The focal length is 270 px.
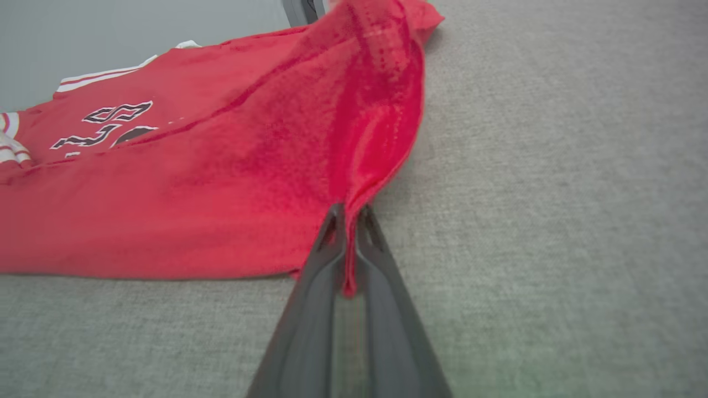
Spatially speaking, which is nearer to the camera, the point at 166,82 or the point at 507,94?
the point at 507,94

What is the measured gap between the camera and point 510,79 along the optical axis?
0.141m

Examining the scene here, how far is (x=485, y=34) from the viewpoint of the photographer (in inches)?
6.93

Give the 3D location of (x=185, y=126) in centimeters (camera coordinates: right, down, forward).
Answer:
(-9.0, -3.7, 14.2)

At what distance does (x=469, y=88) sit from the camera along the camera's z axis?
0.142 m

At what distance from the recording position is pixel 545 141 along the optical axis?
11.2cm

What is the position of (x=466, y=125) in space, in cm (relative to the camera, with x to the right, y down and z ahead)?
(5.2, -3.3, 12.5)

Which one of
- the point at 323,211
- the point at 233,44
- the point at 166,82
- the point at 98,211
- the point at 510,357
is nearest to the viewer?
the point at 510,357

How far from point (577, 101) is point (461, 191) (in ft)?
0.252

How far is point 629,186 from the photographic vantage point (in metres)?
0.095

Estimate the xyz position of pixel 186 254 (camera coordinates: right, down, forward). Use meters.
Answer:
(-0.068, 0.023, 0.108)

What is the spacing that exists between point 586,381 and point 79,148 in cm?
28.8

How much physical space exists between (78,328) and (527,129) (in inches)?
8.07

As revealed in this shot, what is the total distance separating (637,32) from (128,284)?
299 mm

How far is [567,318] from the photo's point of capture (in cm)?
7.6

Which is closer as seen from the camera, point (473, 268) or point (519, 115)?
point (473, 268)

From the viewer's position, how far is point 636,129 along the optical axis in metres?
0.108

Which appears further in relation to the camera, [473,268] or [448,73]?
[448,73]

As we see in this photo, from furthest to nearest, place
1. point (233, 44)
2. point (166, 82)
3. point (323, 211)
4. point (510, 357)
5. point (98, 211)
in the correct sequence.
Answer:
point (233, 44)
point (166, 82)
point (98, 211)
point (323, 211)
point (510, 357)

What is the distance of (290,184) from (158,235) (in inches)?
2.35

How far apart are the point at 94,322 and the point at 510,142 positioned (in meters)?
0.186

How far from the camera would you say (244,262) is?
0.332 feet

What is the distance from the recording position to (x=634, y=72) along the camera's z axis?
0.425 feet
